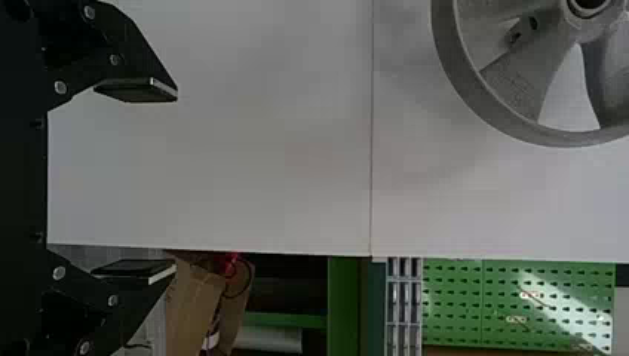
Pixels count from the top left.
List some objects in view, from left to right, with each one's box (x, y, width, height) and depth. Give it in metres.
brown cardboard box: [166, 254, 61, 102]; 0.801 m
brown cardboard box: [217, 260, 38, 96]; 0.951 m
green metal shelf: [245, 312, 83, 19]; 1.186 m
green perforated panel: [423, 260, 193, 95]; 1.267 m

